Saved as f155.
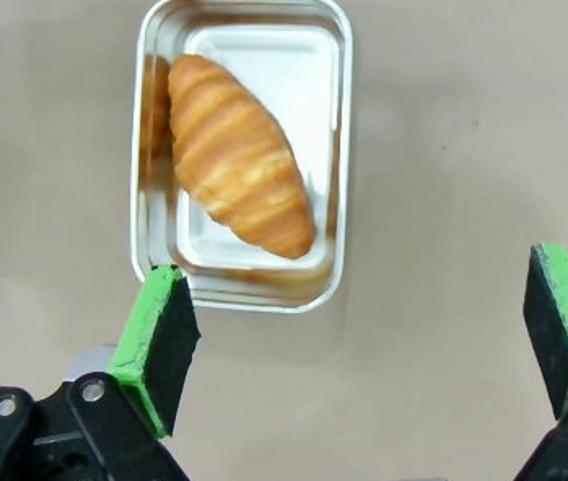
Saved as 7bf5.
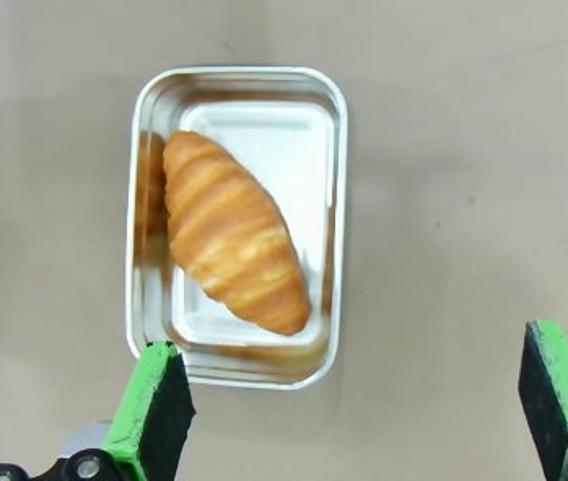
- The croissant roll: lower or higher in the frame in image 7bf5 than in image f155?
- lower
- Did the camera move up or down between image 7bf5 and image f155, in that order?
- down
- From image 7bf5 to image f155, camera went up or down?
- down
